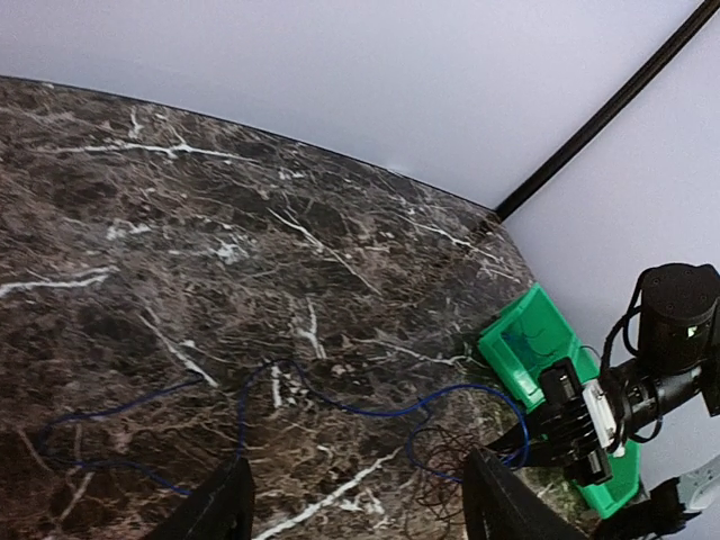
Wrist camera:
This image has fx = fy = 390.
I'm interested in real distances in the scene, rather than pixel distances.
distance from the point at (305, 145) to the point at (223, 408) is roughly 424mm
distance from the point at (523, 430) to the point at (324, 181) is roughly 413mm
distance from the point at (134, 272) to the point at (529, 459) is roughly 349mm
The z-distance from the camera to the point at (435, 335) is 470mm.
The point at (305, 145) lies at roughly 573mm from the camera.
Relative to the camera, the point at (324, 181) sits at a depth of 538mm.
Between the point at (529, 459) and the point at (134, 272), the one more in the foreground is the point at (529, 459).
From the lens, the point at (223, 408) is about 275mm away.
